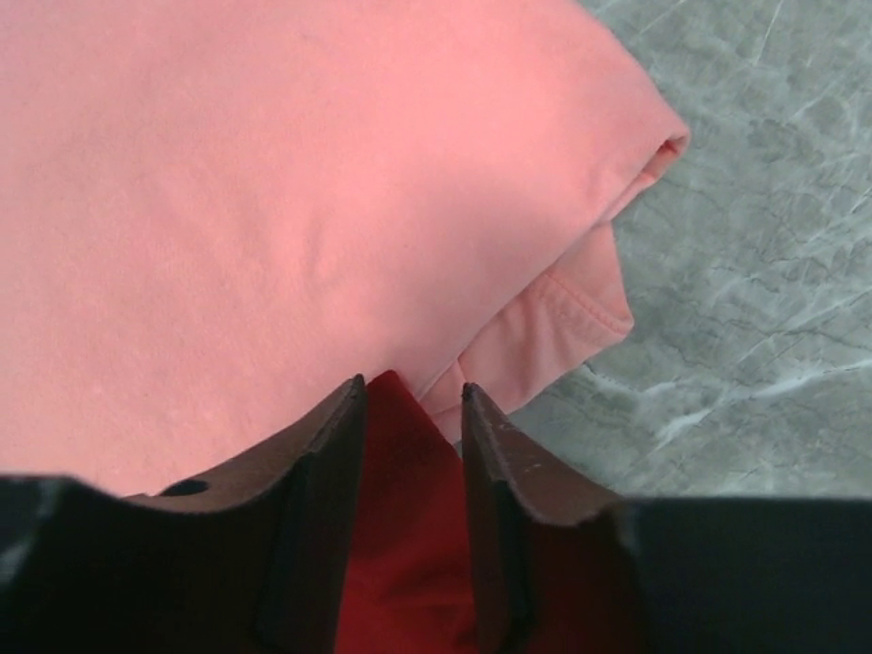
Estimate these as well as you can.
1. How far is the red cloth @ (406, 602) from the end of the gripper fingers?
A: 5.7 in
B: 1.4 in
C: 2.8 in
C: 2.8 in
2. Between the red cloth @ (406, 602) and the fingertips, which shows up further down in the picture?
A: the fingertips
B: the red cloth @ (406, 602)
B: the red cloth @ (406, 602)
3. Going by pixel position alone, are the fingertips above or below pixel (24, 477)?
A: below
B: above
B: above
